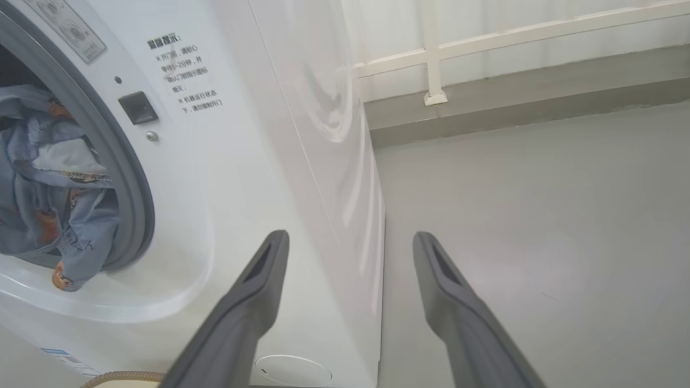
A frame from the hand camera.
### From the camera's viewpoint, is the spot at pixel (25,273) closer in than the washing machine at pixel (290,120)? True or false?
false

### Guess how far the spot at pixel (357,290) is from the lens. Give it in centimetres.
37.8 centimetres

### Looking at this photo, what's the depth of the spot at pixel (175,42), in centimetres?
17.0 centimetres

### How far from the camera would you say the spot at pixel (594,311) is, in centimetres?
44.9 centimetres

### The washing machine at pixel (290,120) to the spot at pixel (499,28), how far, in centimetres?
88.8 centimetres

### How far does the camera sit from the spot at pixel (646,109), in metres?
0.768 metres

